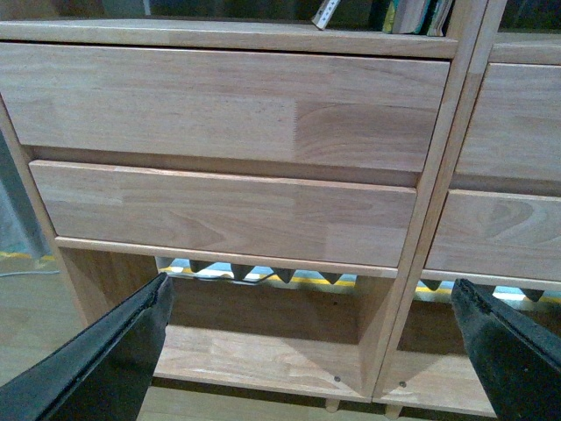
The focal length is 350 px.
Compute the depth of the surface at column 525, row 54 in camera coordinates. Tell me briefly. The surface at column 525, row 54 is at a depth of 14.2 inches.
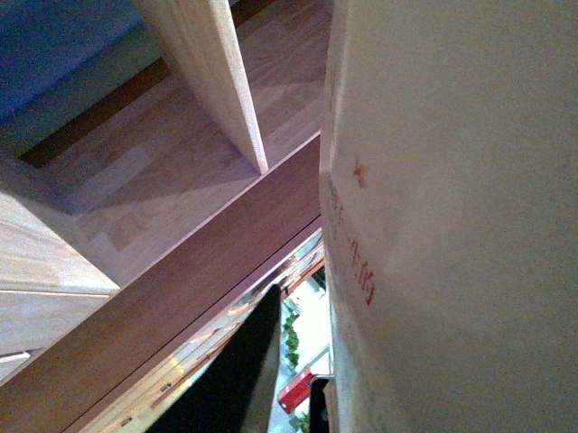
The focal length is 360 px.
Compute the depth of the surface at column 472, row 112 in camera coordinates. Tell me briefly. The surface at column 472, row 112 is at a depth of 2.3 inches.
